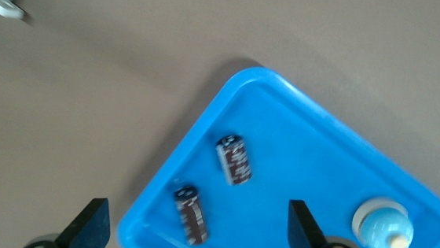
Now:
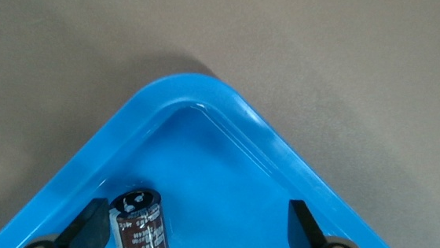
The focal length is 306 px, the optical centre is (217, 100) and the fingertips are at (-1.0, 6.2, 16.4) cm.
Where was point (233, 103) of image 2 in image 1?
[276, 79]
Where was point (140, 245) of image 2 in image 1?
[235, 162]
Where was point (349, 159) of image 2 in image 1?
[348, 103]
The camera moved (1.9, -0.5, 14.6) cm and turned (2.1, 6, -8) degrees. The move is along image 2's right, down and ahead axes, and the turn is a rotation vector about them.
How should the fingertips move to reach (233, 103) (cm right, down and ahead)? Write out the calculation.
In image 1: (276, 79)
Lens distortion: small
Corrected for the turn = (276, 79) rotated by (-2.1, -6, 8) degrees = (245, 97)
Shift in x = 245 − 233 = 12 px
Pixels from centre = 245 − 217 = 28 px
Depth = (focal length × move right − pixels from centre × move ahead) / shift = (306 × 1.9 − 28 × 14.6) / 12 = (581.4 − 408.8) / 12 = 172.6 / 12 = 14.4 cm
Right of the camera = (x − centre x) × depth / focal length = (233 − 217) × 14.4 / 306 = 0.8 cm
Down from the camera = (y − centre y) × depth / focal length = (103 − 100) × 14.4 / 306 = 0.1 cm
From the fingertips = (right, down, depth) − fingertips = (0.8, 0.1, 14.4) − (-1.0, 6.2, 16.4) = (1.8, -6.1, -2.0) cm
Is that point where the fingertips would close? no
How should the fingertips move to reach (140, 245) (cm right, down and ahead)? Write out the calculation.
In image 1: (235, 162)
Lens distortion: small
Corrected for the turn = (235, 162) rotated by (-2.1, -6, 8) degrees = (193, 173)
Shift in y = 173 − 245 = -72 px
Pixels from centre = 173 − 100 = 73 px
Depth = (focal length × move down − pixels from centre × move ahead) / shift = (306 × (-0.5) − 73 × 14.6) / (-72) = (-153 − 1065.8) / (-72) = -1218.8 / (-72) = 16.9 cm
Right of the camera = (x − centre x) × depth / focal length = (140 − 217) × 16.9 / 306 = -4.3 cm
Down from the camera = (y − centre y) × depth / focal length = (245 − 100) × 16.9 / 306 = 8.0 cm
From the fingertips = (right, down, depth) − fingertips = (-4.3, 8.0, 16.9) − (-1.0, 6.2, 16.4) = (-3.3, 1.8, 0.5) cm
Is that point where the fingertips would close? maybe
